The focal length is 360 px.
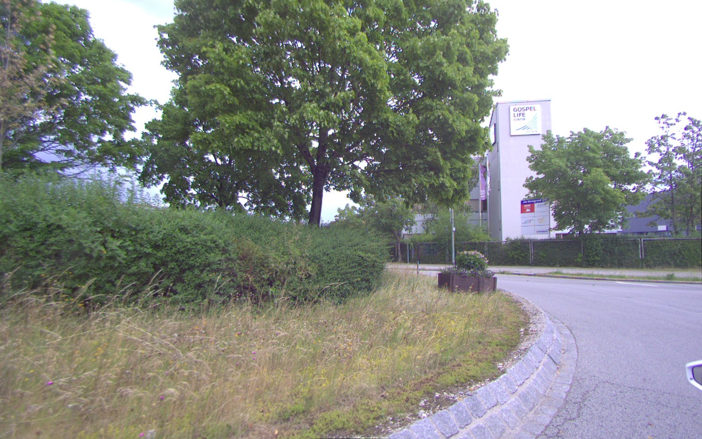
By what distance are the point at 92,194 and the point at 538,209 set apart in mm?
25664

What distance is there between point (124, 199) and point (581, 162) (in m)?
24.9

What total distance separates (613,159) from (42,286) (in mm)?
27428

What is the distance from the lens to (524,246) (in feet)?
80.8

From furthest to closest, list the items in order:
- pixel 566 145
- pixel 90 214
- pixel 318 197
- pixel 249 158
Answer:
1. pixel 566 145
2. pixel 249 158
3. pixel 318 197
4. pixel 90 214

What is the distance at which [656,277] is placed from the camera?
15.1m

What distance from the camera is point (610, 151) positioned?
22631mm

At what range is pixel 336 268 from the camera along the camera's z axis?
21.4 ft

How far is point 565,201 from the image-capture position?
2510 cm

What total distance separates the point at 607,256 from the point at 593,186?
470 centimetres

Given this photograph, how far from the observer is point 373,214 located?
99.5ft

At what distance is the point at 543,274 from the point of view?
17256 mm

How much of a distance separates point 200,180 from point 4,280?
8180 millimetres

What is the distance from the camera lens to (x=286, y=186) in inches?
538

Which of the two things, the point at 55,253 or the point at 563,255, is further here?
the point at 563,255

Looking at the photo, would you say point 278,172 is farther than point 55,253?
Yes

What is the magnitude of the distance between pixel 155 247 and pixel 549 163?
22.8 m

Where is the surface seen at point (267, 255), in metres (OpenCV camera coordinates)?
(-1.38, 0.51, 5.77)

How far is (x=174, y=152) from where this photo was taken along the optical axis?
41.0ft

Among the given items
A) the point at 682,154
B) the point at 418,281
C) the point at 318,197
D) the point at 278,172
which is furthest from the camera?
the point at 682,154

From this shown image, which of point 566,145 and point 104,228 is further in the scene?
point 566,145

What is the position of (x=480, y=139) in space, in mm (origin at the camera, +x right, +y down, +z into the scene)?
(3037, -1889, 8588)

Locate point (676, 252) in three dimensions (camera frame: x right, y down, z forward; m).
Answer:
(18.97, 1.74, 21.13)
